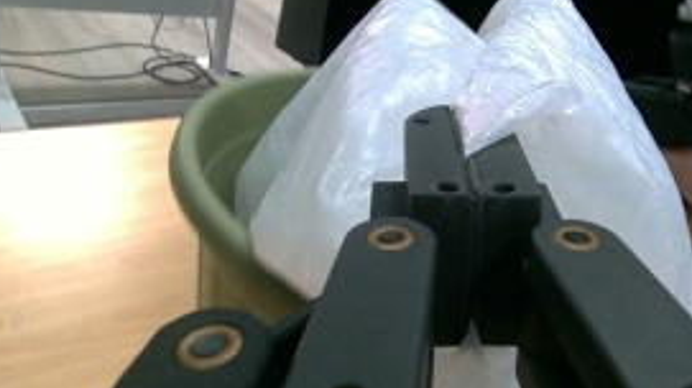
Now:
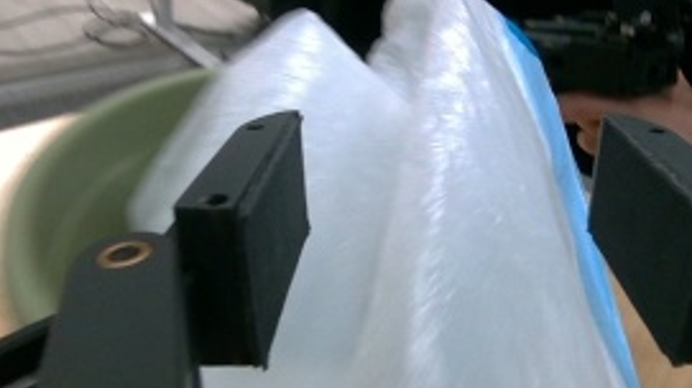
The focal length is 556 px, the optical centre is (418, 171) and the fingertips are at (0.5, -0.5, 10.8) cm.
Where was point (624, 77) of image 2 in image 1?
[680, 128]
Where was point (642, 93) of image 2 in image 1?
out of view
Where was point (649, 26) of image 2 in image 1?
out of view
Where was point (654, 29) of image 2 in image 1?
out of view
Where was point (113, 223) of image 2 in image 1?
[225, 189]
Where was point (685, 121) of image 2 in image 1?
out of view
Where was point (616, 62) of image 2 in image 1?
[673, 113]
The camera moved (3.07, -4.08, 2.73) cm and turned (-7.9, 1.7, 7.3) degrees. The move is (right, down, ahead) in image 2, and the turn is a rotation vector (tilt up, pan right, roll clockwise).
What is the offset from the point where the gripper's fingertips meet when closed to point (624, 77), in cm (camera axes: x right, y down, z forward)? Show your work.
Match in image 1: (680, 128)
Lens distortion: small
With the camera's turn undone = (680, 128) rotated by (7.9, -1.7, -7.3) degrees = (654, 18)
Shift in y = 18 - 77 = -59 px
Pixels from centre = 18 - 171 = -153 px
Depth = (focal length * move down - pixels from centre * move ahead) / shift = (556 * (-4.08) - (-153) * 2.73) / (-59) = (-2268.48 - (-417.69)) / (-59) = -1850.79 / (-59) = 31.4 cm
Right of the camera = (x - centre x) * depth / focal length = (624 - 418) * 31.4 / 556 = 11.6 cm
Down from the camera = (y - centre y) * depth / focal length = (77 - 171) * 31.4 / 556 = -5.3 cm
From the fingertips = (right, down, depth) - fingertips = (11.6, -5.3, 31.4) - (0.5, -0.5, 10.8) = (11.1, -4.8, 20.6) cm
Would the fingertips close on that exact spot? no
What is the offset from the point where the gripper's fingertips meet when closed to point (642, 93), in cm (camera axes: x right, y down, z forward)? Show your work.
Match in image 1: out of view, so can't triangulate
Depth ≈ 32.1 cm
Right of the camera = (x - centre x) * depth / focal length = (642 - 418) * 32.1 / 556 = 12.9 cm
Down from the camera = (y - centre y) * depth / focal length = (93 - 171) * 32.1 / 556 = -4.5 cm
From the fingertips = (right, down, depth) - fingertips = (12.9, -4.5, 32.1) - (0.5, -0.5, 10.8) = (12.4, -4.0, 21.3) cm
Would the fingertips close on that exact spot? no
